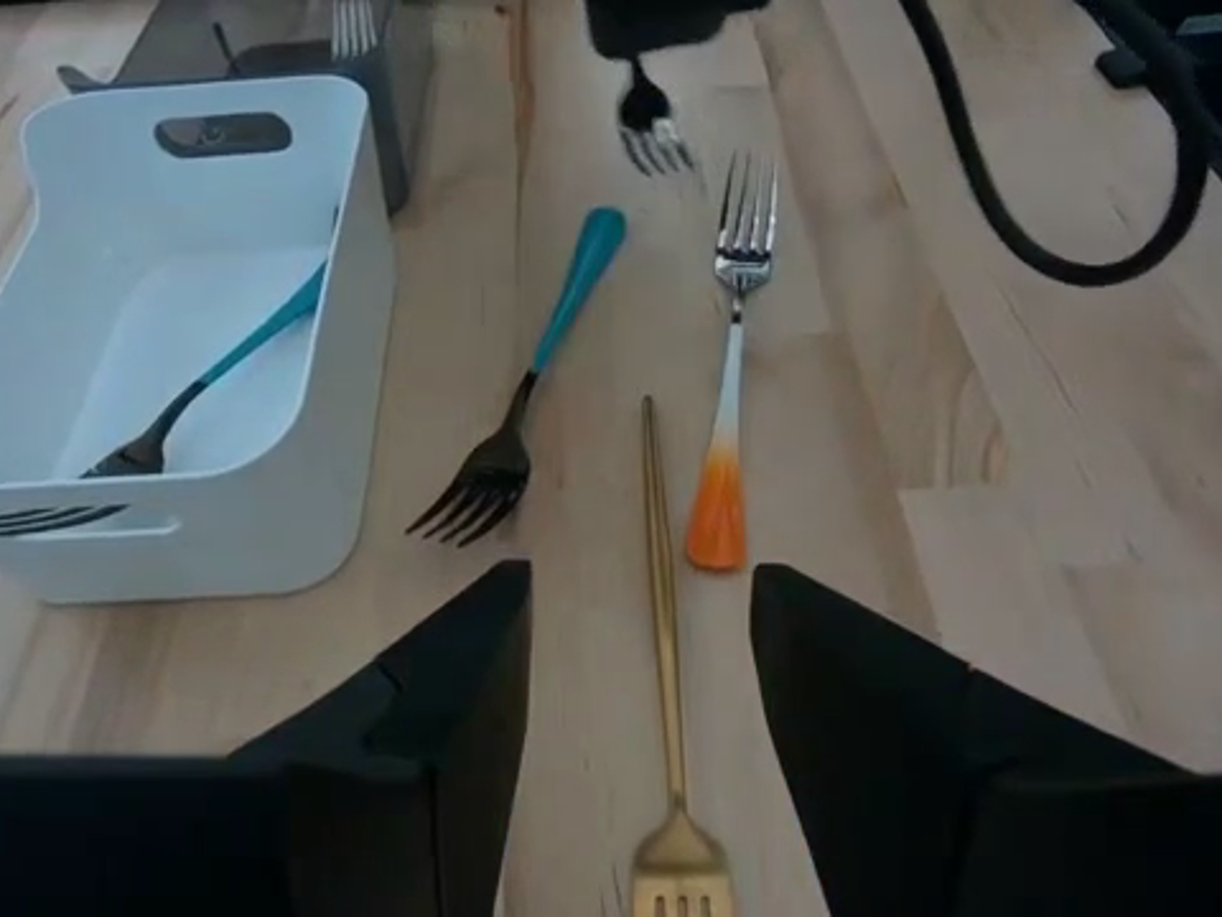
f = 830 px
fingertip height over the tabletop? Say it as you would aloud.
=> fifteen centimetres
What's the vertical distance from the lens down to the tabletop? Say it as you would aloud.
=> twenty-five centimetres
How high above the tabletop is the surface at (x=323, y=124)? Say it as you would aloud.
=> six centimetres
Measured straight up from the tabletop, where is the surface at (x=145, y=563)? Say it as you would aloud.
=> three centimetres
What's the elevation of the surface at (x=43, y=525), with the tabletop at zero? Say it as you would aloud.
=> six centimetres
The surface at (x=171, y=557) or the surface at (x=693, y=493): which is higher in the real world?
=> the surface at (x=171, y=557)
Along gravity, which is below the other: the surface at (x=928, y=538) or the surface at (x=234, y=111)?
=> the surface at (x=928, y=538)
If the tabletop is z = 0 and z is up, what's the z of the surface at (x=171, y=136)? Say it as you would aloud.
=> six centimetres
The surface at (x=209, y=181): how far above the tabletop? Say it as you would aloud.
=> four centimetres
